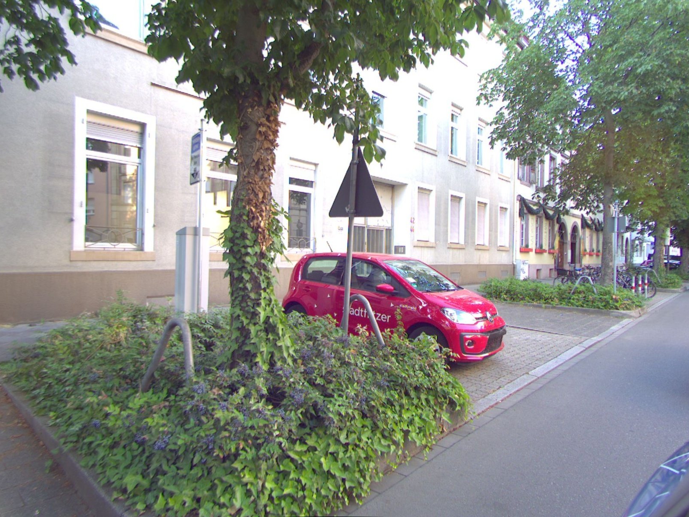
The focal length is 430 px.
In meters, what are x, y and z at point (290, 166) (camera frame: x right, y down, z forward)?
(-1.45, -2.34, 11.27)

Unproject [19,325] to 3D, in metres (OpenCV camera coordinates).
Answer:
(-5.18, 1.02, 6.66)

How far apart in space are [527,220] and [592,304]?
13.5 metres

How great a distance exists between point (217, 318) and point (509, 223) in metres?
18.0

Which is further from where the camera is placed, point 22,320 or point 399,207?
point 399,207

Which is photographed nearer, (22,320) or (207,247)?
(22,320)

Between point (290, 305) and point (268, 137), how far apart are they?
443 cm

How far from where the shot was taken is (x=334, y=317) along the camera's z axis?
6.52 meters

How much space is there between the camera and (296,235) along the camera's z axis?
1385 cm

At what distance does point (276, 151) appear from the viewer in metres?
3.51

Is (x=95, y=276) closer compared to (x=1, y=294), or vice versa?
(x=1, y=294)

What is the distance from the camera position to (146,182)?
8400mm

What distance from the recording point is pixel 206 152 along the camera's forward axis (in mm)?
9429

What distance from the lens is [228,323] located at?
7695 millimetres

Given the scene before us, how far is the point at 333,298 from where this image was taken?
655 centimetres

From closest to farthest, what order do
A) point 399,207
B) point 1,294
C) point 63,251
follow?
1. point 1,294
2. point 63,251
3. point 399,207

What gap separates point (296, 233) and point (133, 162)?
6267mm

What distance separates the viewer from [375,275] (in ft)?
23.0

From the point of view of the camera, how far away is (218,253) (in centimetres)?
959

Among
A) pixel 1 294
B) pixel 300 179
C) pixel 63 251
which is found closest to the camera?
pixel 1 294

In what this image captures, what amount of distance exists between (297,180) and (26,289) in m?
8.31

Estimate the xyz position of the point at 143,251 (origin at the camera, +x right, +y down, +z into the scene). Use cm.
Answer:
(-399, -14, 834)

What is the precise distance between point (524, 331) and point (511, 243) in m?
14.7
